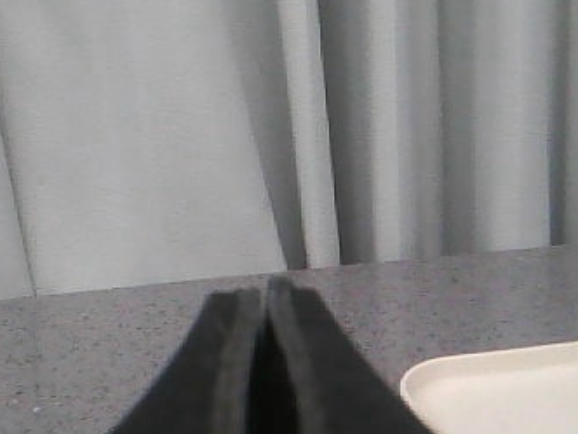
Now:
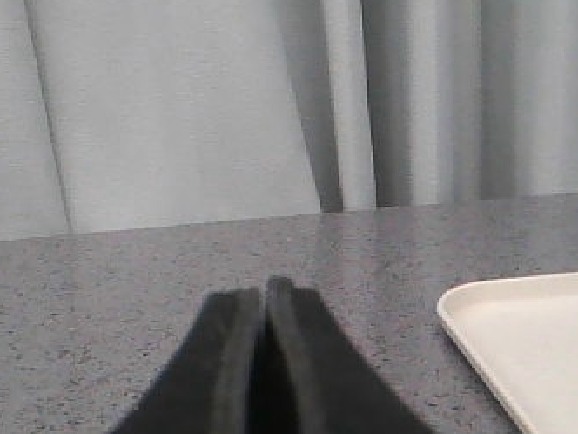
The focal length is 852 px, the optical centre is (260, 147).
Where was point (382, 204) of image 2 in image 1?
[345, 262]
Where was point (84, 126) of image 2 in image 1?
[49, 187]
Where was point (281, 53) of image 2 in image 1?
[245, 113]
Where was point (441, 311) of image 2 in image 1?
[403, 391]
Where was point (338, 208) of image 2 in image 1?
[303, 266]
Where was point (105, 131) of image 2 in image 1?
[70, 192]
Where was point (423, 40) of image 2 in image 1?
[385, 100]
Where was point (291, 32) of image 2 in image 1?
[256, 92]
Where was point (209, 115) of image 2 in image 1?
[175, 176]
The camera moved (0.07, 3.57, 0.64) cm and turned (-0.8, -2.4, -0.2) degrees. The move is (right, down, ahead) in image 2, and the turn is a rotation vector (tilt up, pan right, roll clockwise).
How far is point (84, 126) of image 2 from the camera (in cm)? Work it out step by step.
In image 1: (49, 187)
Lens distortion: small
Without the rotation = (49, 187) rotated by (0.8, 2.4, 0.2) degrees = (86, 174)
Parallax in y = 174 − 126 = 48 px
Pixels from centre = 174 − 147 = 27 px
Depth = (focal length × move down − pixels from centre × move ahead) / parallax = (852 × 3.57 − 27 × 0.64) / 48 = (3041.64 − 17.28) / 48 = 3024.36 / 48 = 63.0 cm
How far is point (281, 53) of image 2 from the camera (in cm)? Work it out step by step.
In image 1: (245, 113)
Lens distortion: small
Without the rotation = (245, 113) rotated by (0.8, 2.4, 0.2) degrees = (281, 101)
Parallax in y = 101 − 53 = 48 px
Pixels from centre = 101 − 147 = -46 px
Depth = (focal length × move down − pixels from centre × move ahead) / parallax = (852 × 3.57 − (-46) × 0.64) / 48 = (3041.64 − (-29.44)) / 48 = 3071.08 / 48 = 64.0 cm
